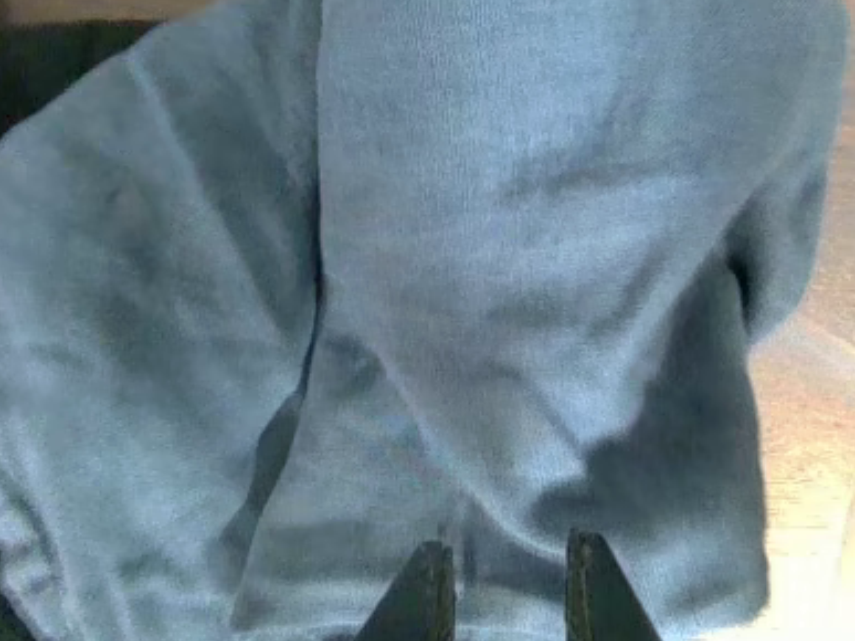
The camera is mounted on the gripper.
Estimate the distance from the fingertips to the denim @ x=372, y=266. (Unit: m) ~0.059 m
